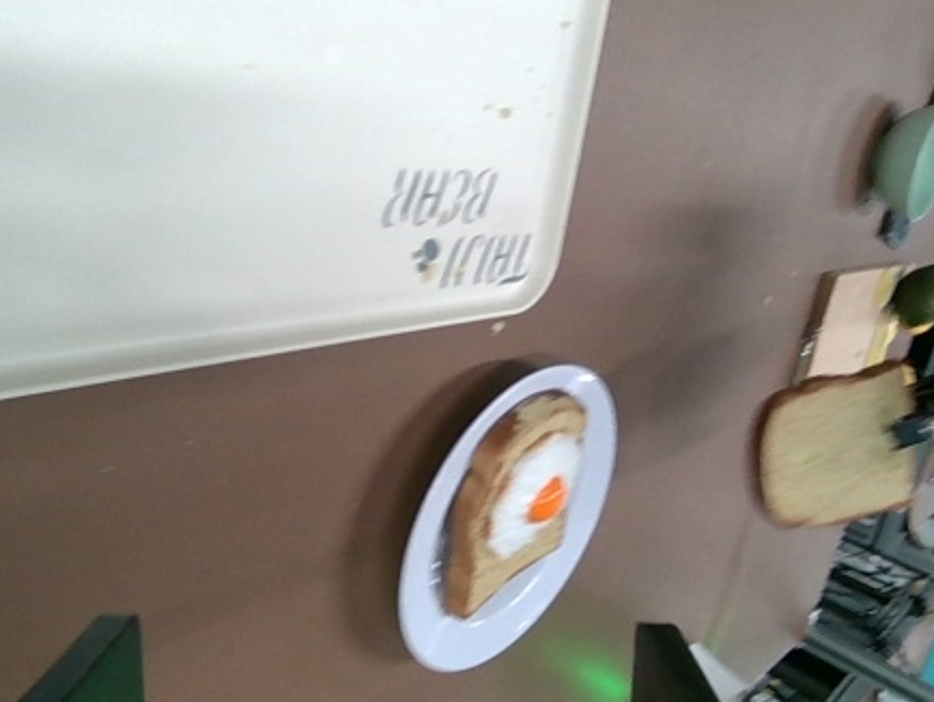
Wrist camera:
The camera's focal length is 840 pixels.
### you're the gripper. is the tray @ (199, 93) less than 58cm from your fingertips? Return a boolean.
True

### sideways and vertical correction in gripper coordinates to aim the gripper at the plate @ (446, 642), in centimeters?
1.3cm to the right and 16.1cm down

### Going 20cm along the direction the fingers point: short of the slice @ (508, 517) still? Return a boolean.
True

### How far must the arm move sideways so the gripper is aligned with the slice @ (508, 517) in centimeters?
5.2cm to the right

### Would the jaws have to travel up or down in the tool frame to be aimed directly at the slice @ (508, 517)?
Down

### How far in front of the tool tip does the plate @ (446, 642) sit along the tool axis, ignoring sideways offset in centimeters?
About 36.6cm

